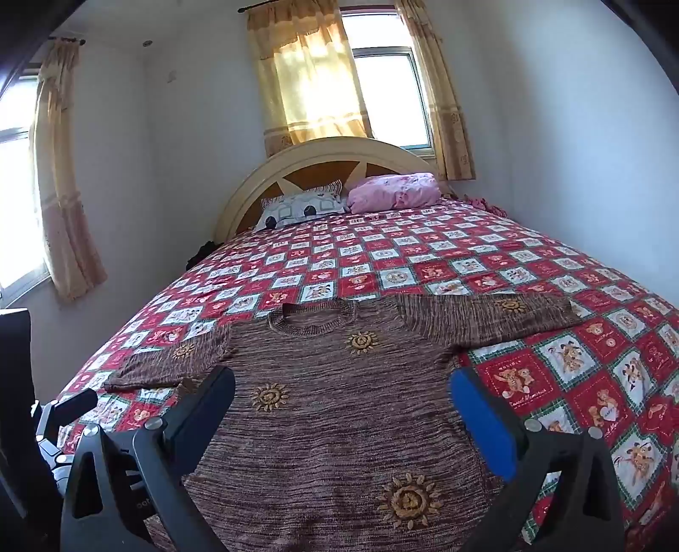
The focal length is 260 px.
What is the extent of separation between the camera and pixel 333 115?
1599 millimetres

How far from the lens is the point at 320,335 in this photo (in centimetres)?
44.5

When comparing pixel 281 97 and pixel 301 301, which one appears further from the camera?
pixel 281 97

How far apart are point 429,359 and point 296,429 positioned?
0.19 metres

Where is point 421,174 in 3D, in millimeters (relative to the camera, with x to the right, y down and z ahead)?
(507, -751, 1483)

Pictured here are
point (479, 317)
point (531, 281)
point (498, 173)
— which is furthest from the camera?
point (498, 173)

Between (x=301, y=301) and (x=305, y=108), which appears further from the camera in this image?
(x=305, y=108)

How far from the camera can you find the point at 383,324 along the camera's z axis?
0.43m

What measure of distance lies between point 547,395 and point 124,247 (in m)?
2.15

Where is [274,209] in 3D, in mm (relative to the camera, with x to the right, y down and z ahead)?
(-444, -550, 1628)

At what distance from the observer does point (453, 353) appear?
31.7cm

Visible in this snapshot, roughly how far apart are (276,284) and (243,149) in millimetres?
1597

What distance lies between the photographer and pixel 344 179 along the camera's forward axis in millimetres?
1758

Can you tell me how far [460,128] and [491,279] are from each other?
5.476ft

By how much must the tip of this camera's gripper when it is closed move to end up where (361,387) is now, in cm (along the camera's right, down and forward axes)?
(2.4, 8.1, 18.1)

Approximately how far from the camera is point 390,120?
1.67 m

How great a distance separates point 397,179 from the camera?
4.852 ft

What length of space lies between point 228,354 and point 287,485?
0.28m

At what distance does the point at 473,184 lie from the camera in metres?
1.78

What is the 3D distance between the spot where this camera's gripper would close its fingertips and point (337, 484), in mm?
159

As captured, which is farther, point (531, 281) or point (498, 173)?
point (498, 173)

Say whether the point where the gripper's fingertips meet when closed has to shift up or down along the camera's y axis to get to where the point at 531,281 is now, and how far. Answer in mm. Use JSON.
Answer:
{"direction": "up", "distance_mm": 61}

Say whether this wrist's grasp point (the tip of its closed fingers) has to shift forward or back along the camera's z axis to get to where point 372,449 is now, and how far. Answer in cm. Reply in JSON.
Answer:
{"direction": "forward", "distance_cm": 9.9}

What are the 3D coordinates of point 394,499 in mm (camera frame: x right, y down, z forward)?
(46, 180, 172)

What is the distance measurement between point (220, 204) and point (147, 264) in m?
0.76

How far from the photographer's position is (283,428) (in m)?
0.28

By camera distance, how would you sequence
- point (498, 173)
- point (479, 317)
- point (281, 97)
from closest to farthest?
point (479, 317) < point (281, 97) < point (498, 173)
